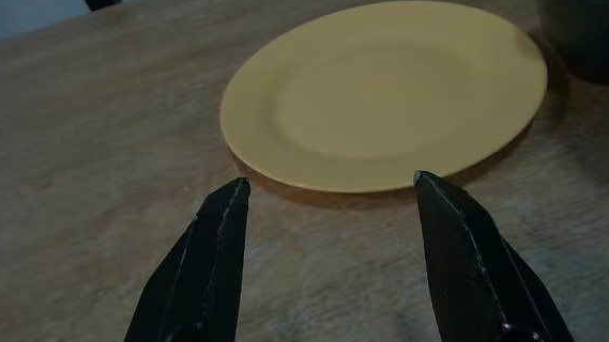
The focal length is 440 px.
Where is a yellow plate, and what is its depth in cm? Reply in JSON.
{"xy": [385, 93], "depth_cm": 29.2}
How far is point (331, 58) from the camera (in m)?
0.34
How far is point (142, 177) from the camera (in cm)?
27.4
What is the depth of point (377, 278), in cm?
18.6
